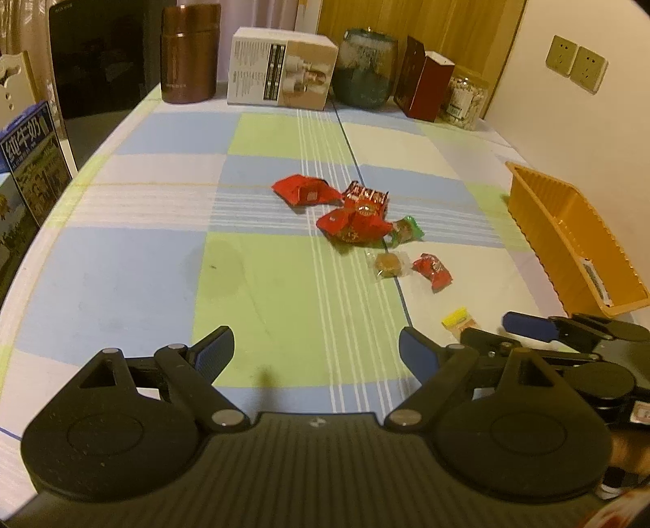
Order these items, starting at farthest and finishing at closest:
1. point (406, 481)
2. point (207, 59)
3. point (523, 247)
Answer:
point (207, 59) > point (523, 247) > point (406, 481)

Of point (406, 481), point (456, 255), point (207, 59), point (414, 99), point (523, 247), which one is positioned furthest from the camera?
point (414, 99)

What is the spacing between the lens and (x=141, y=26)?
48.0 cm

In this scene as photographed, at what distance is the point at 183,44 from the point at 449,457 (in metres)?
0.596

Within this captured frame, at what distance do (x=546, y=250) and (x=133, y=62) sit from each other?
944 millimetres

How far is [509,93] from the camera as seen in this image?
60.1 cm

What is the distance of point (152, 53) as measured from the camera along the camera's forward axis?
1.844 feet

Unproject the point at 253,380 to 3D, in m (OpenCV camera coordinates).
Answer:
(-0.044, 0.086, 0.197)

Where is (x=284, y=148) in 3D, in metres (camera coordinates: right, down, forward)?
(-0.045, -0.154, 0.411)

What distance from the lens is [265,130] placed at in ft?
1.437

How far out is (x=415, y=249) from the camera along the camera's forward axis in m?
0.312

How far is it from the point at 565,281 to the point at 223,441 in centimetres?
39.3

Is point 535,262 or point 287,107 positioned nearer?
point 535,262

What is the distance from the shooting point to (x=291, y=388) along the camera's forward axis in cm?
19.8

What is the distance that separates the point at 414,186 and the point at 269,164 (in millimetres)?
199

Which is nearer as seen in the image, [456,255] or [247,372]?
[247,372]

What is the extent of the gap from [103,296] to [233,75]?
42.6cm

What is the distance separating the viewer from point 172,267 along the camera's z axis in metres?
0.247

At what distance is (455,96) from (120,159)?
0.668 metres

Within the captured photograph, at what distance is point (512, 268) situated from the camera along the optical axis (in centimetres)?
31.8

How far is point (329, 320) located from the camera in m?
0.241

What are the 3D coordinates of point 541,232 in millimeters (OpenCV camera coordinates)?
(296, -33, 320)

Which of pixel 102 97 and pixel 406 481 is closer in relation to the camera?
pixel 406 481
